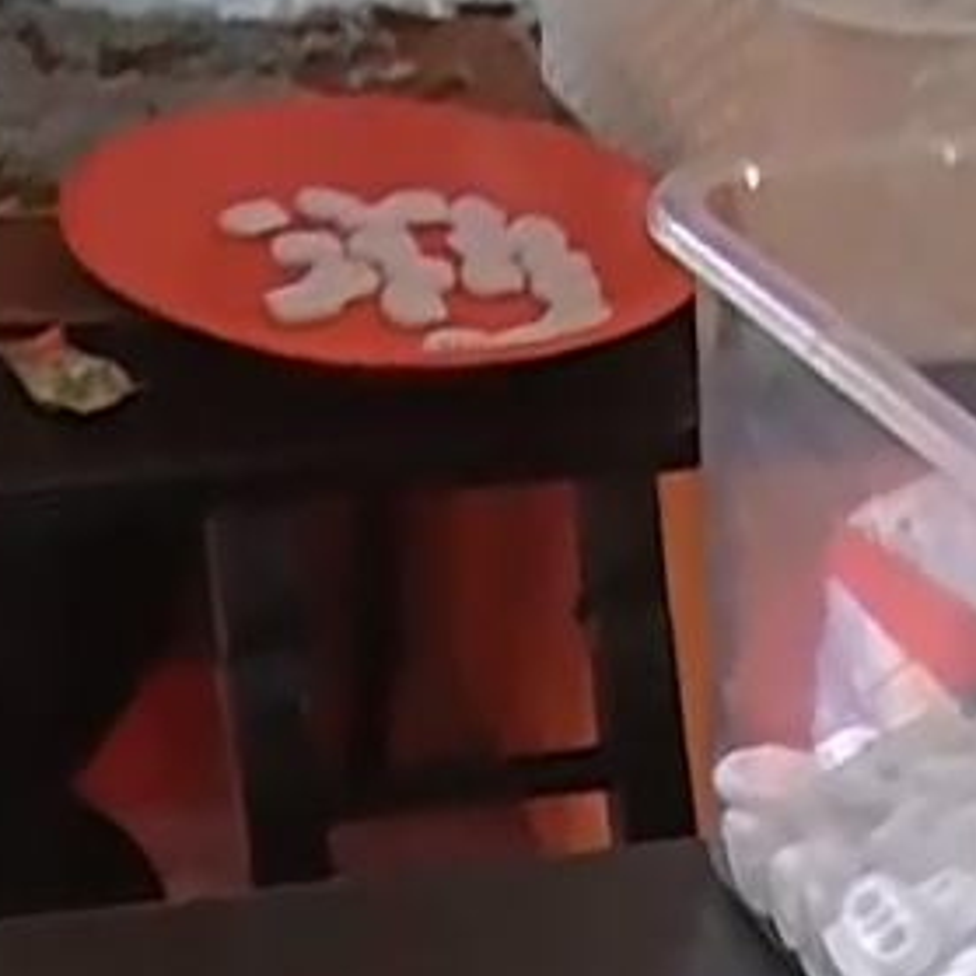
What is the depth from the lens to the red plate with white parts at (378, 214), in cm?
67.1
